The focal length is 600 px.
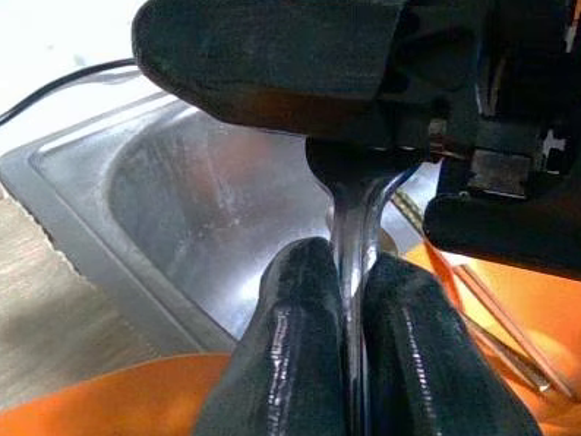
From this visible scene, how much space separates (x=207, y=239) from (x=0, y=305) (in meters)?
0.205

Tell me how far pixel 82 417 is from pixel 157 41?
0.122m

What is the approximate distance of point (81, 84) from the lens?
0.466 metres

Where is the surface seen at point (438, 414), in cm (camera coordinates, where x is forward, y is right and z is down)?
(6.1, 1.6, 2.1)

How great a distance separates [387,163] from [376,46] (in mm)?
26

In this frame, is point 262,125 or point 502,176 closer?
point 502,176

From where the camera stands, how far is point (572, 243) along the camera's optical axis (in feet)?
0.285

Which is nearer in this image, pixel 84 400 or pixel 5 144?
pixel 84 400

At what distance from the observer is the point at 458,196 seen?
9.6 cm

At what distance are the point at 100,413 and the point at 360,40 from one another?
0.460 feet

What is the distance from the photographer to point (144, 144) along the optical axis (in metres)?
0.391

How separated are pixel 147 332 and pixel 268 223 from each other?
0.269 metres

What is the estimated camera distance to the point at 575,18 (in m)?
0.091

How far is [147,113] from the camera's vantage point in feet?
1.354

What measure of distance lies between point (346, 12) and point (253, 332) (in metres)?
0.057

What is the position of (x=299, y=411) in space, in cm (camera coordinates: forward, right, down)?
(6.1, 0.1, 2.0)

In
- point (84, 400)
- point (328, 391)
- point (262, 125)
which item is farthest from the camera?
point (84, 400)

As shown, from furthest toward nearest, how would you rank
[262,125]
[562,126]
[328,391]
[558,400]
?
1. [558,400]
2. [262,125]
3. [562,126]
4. [328,391]

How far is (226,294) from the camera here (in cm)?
45.7

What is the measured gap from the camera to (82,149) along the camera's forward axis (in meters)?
0.381

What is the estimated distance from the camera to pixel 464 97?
0.096 m

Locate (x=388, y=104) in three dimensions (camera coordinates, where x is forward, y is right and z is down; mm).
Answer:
(102, 17, -19)

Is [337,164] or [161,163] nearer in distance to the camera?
[337,164]
